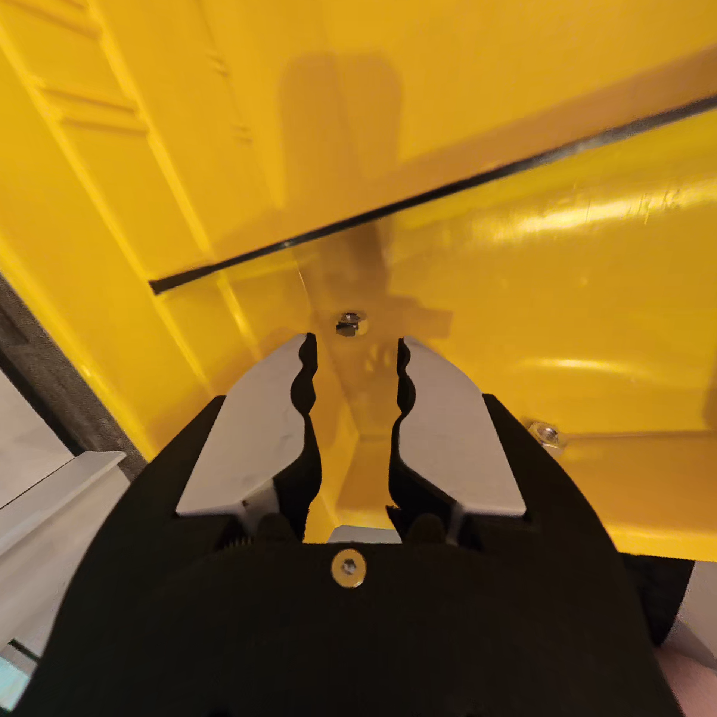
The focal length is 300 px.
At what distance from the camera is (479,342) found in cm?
14.7

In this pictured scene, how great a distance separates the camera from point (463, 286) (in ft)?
0.449

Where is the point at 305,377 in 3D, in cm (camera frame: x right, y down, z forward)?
(-1.8, 0.6, 10.1)

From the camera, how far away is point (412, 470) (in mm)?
70

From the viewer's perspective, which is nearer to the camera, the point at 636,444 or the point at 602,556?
the point at 602,556

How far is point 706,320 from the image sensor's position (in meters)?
0.117

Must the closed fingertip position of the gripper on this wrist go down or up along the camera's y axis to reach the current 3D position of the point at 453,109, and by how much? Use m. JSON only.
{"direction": "up", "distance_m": 0.081}

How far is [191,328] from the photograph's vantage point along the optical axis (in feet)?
0.330

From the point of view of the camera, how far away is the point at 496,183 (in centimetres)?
11.6

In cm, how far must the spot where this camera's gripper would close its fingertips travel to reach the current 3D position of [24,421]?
256.8

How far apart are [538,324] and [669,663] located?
27.3 centimetres

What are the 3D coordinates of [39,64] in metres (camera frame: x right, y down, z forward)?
(-0.075, -0.069, 0.071)

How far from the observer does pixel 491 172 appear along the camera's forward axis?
0.182 ft

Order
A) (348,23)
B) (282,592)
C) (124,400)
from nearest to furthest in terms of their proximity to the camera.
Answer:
1. (282,592)
2. (124,400)
3. (348,23)

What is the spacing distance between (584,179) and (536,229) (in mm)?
20

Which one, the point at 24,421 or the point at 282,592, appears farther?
the point at 24,421

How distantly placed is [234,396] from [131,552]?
4.4 cm

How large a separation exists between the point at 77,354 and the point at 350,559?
80 mm

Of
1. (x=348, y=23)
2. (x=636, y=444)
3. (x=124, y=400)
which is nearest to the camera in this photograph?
(x=124, y=400)

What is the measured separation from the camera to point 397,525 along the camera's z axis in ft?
0.489

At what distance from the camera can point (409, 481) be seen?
0.069m

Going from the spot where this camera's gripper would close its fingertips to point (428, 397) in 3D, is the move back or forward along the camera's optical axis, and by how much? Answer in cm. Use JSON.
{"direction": "back", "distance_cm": 5.3}

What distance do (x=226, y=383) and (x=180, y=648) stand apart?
81 mm

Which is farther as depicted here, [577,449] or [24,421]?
[24,421]

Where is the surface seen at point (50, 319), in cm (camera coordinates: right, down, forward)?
(-7.2, -0.9, 7.1)

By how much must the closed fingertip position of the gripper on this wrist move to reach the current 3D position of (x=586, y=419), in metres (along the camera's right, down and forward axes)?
(0.114, 0.039, 0.006)

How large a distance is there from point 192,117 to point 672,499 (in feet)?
0.768
